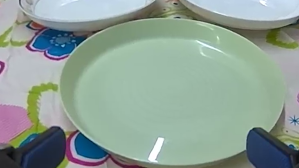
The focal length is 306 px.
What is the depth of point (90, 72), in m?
0.268
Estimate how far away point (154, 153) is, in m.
0.200
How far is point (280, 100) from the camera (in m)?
0.221
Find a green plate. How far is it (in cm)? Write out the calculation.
Position in the image: (172, 88)
Edge pixels: (60, 93), (285, 93)
Apparent size = 285 − 60 = 225 px
Real size ≈ 17.6 cm
Depth = focal length × real size / apparent size = 306 × 17.6 / 225 = 23.9 cm
